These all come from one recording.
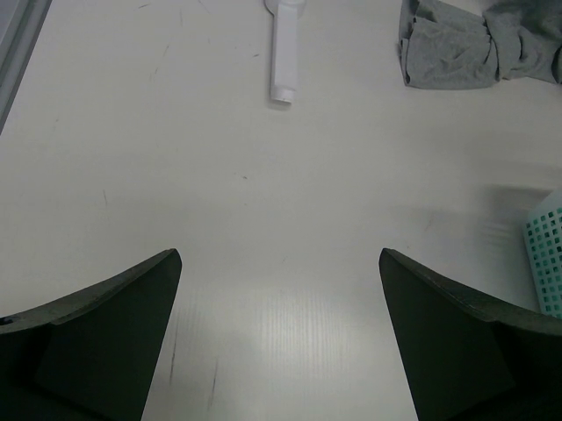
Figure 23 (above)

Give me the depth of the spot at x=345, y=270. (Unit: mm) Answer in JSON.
{"value_mm": 392}
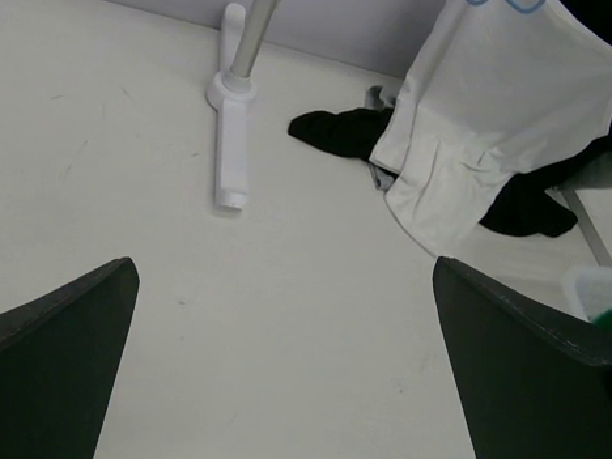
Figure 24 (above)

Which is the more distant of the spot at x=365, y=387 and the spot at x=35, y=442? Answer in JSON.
{"value": "spot at x=365, y=387"}
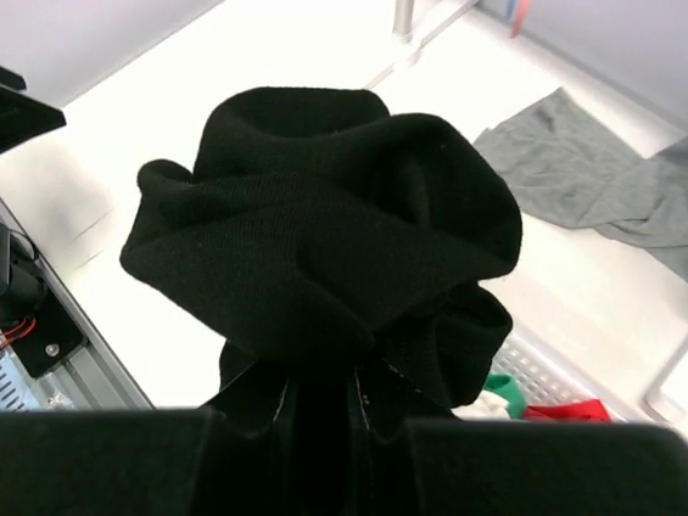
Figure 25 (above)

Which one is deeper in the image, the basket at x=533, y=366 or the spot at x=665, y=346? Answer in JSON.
{"value": "spot at x=665, y=346"}
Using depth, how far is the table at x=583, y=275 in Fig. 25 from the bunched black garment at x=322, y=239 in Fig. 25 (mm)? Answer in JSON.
{"value_mm": 526}
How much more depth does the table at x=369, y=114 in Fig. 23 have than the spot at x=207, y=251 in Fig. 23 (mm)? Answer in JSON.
{"value_mm": 104}
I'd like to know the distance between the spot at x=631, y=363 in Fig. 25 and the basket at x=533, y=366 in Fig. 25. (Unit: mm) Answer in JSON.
{"value_mm": 166}
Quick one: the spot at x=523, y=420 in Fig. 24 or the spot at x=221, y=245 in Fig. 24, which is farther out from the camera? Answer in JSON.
{"value": "spot at x=221, y=245 in Fig. 24"}
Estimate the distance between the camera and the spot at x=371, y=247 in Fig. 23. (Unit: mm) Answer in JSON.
{"value_mm": 407}
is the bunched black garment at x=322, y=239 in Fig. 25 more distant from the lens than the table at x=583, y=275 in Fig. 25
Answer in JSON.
{"value": false}
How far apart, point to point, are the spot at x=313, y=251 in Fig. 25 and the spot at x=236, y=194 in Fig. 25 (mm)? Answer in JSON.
{"value_mm": 22}
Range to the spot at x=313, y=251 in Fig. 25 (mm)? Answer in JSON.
{"value_mm": 99}
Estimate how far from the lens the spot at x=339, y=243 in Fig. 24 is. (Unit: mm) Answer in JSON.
{"value_mm": 555}
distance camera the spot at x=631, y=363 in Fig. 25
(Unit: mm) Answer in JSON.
{"value_mm": 503}
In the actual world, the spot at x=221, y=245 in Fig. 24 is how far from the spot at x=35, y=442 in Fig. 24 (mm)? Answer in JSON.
{"value_mm": 412}
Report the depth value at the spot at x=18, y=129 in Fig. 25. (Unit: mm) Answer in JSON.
{"value_mm": 345}
